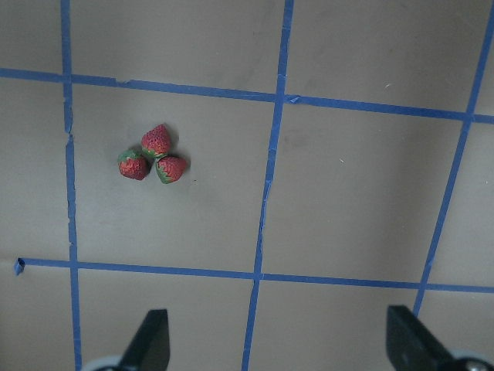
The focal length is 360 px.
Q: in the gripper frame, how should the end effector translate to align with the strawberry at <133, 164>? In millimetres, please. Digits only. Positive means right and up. [-147, +57]
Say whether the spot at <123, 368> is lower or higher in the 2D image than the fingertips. lower
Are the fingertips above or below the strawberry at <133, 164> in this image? below
